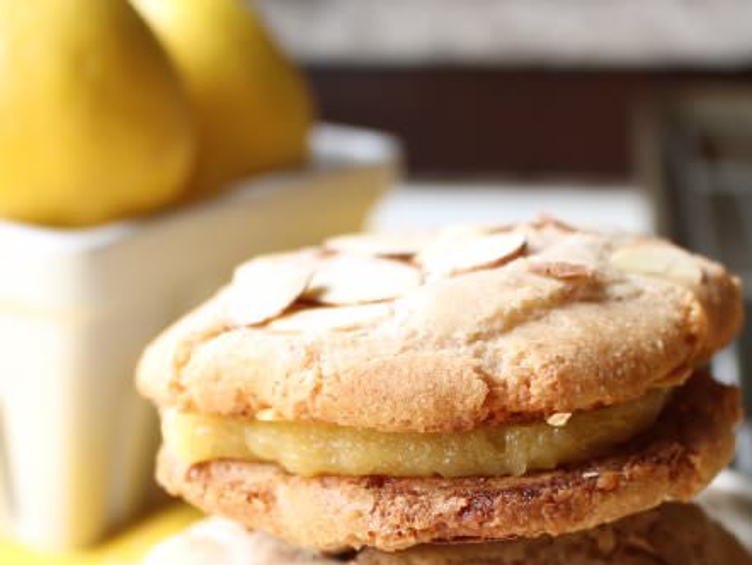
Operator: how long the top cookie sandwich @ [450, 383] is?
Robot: Around 6.3 centimetres.
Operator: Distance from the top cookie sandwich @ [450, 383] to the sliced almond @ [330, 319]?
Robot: Around 1.9 centimetres.
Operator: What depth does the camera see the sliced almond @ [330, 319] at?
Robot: Around 25.7 centimetres.
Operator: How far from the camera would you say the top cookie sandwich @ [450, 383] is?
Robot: Around 24.5 centimetres.
